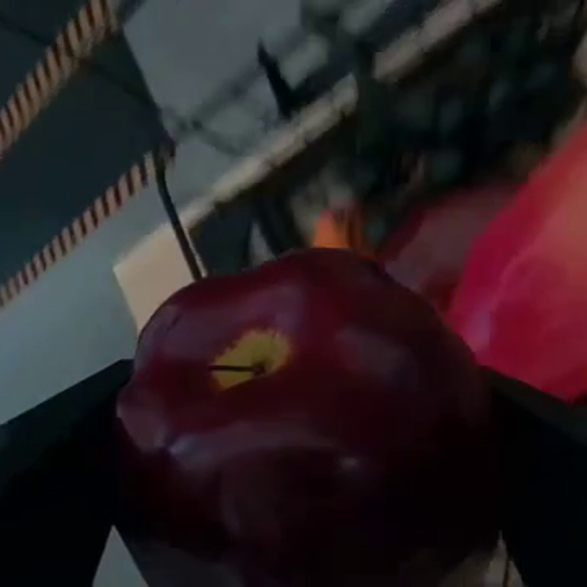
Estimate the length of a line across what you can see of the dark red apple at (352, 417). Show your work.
Physical span ≈ 5.8 cm
Opposite edges: (116, 417), (491, 417)
Span in pixels = 491 - 116 = 375 px
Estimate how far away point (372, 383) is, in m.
0.073
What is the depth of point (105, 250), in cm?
169.1
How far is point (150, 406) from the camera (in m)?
0.078
